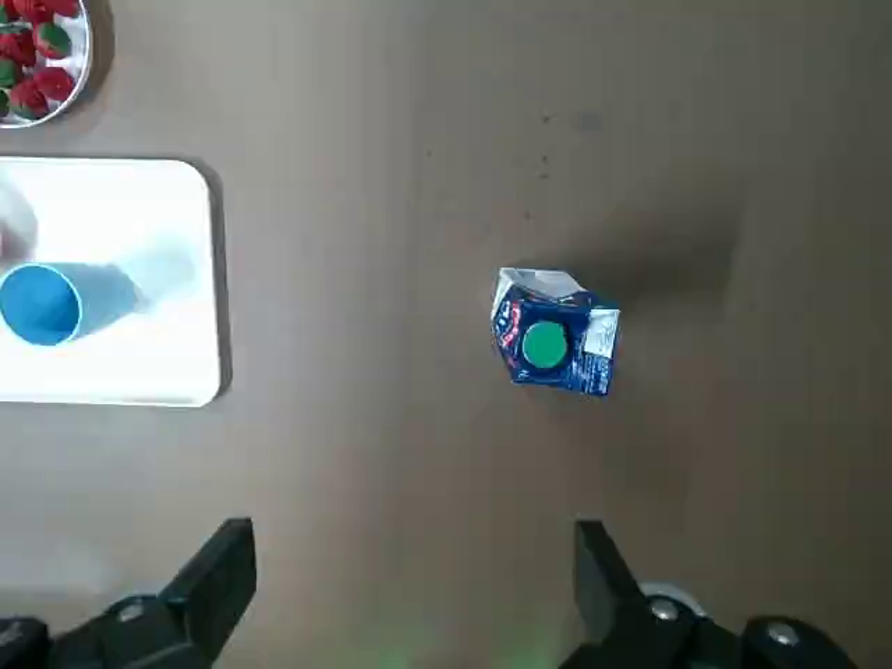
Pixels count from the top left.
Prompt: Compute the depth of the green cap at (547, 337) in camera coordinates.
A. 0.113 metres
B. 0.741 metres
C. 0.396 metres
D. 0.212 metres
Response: C. 0.396 metres

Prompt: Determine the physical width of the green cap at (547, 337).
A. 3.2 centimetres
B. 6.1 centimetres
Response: A. 3.2 centimetres

